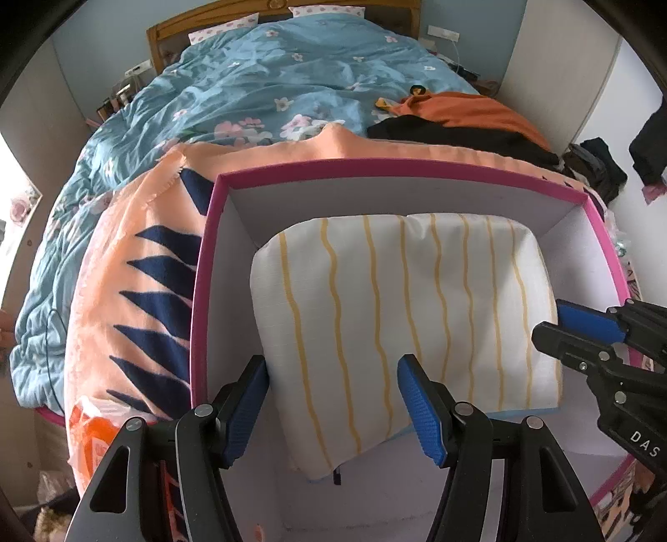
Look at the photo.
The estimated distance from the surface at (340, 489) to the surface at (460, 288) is 164 millimetres.
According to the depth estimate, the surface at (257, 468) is 125 millimetres from the camera.
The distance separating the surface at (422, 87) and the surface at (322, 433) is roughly 888 millimetres.
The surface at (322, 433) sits 114 millimetres from the camera.
